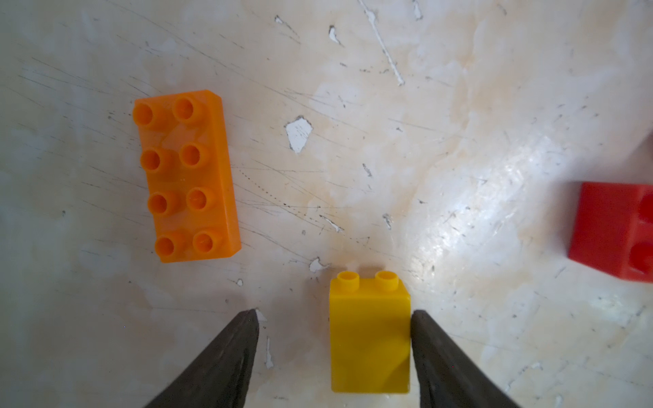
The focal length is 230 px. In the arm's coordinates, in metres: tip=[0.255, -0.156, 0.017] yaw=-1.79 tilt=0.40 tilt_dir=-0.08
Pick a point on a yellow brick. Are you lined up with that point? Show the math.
Yellow brick: pixel (370, 335)
Going straight down, the gripper lands at: (329, 323)
Gap right in the picture ≈ 0.016 m
Gap up in the picture ≈ 0.001 m
Picture right, in the arm's axes = (cos(yaw), sin(yaw)) = (cos(-1.79), sin(-1.79)) = (-0.217, -0.976)
Picture up, in the arm's axes = (-sin(yaw), cos(yaw)) = (0.976, -0.217)
Move = gap right × picture right + gap up × picture up = 0.016 × (-0.217, -0.976) + 0.001 × (0.976, -0.217) = (-0.002, -0.016) m
Goal = tip + move = (0.255, -0.156) + (-0.002, -0.016) = (0.253, -0.172) m
Distance to move = √((-0.002)² + (-0.016)²) = 0.016 m
Lined up (within 0.02 m)? 0.016 < 0.02, so yes
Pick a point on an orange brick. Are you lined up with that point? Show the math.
Orange brick: pixel (187, 176)
Going straight down, the gripper lands at: (329, 323)
Gap right in the picture ≈ -0.056 m
Gap up in the picture ≈ 0.058 m
Picture right, in the arm's axes = (cos(yaw), sin(yaw)) = (cos(-1.79), sin(-1.79)) = (-0.217, -0.976)
Picture up, in the arm's axes = (-sin(yaw), cos(yaw)) = (0.976, -0.217)
Move = gap right × picture right + gap up × picture up = -0.056 × (-0.217, -0.976) + 0.058 × (0.976, -0.217) = (0.069, 0.042) m
Goal = tip + move = (0.255, -0.156) + (0.069, 0.042) = (0.324, -0.114) m
Distance to move = √(0.069² + 0.042²) = 0.081 m
Lined up (within 0.02 m)? 0.081 ≥ 0.02, so no
